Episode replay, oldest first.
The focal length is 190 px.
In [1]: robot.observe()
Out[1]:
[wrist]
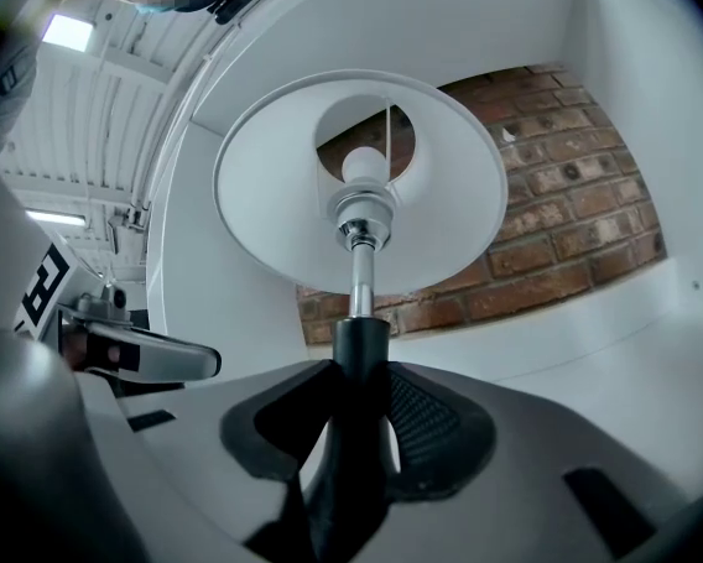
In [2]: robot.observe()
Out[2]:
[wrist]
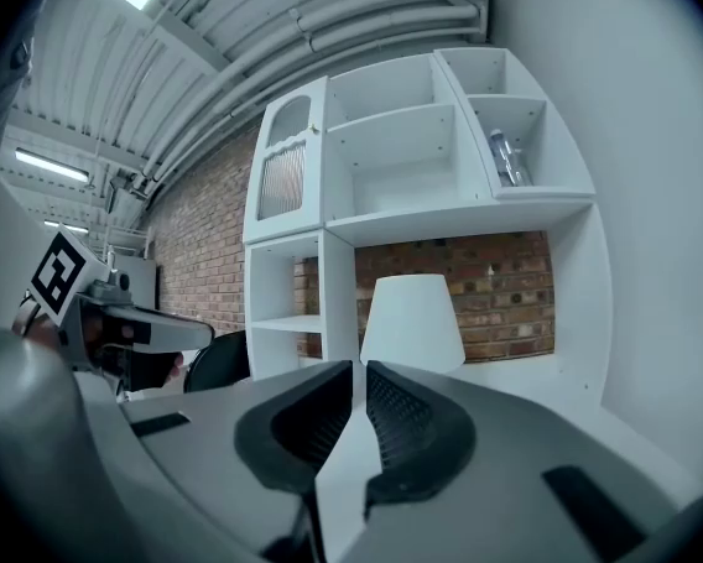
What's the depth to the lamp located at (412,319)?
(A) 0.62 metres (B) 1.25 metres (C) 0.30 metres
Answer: C
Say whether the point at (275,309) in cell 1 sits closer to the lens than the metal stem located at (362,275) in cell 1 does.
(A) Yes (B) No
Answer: B
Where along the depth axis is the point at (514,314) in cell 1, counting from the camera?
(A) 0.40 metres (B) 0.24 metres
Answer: B
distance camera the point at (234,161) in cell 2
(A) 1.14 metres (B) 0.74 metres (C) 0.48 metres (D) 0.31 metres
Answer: A
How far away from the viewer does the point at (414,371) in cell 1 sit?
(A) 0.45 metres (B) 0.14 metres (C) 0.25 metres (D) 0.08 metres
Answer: D
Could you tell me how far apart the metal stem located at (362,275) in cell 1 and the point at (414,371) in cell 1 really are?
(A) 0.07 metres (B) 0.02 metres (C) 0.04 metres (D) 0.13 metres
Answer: A
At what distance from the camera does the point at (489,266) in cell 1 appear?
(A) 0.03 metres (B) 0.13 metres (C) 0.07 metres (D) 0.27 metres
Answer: D
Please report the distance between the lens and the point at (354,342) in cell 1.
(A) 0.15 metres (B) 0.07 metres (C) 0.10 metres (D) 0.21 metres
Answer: C
